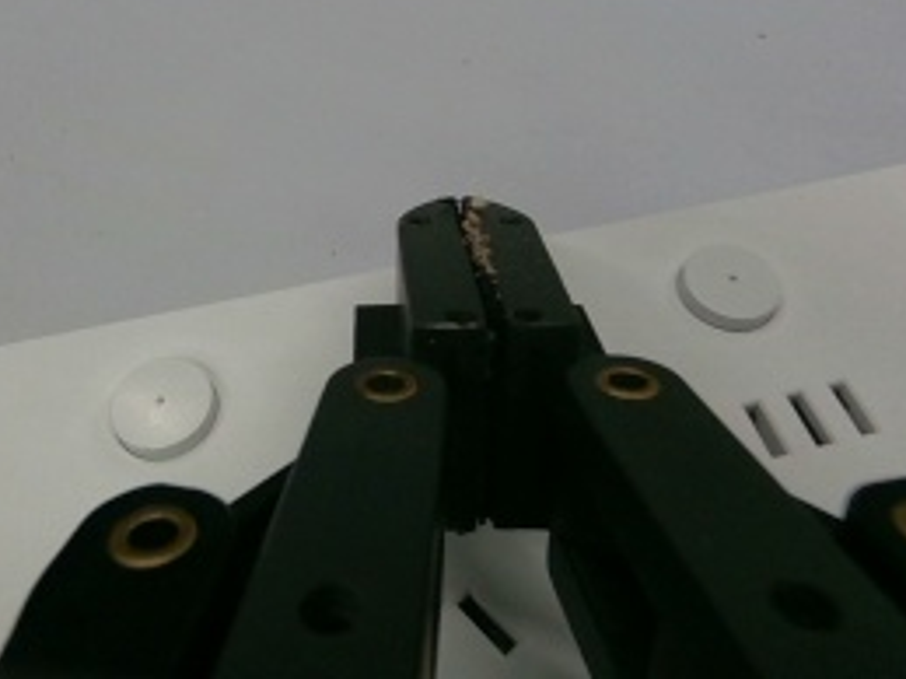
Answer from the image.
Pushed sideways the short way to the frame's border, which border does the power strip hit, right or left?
right

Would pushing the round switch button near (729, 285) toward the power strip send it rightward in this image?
yes

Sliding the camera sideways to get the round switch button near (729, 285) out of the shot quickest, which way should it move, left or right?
left

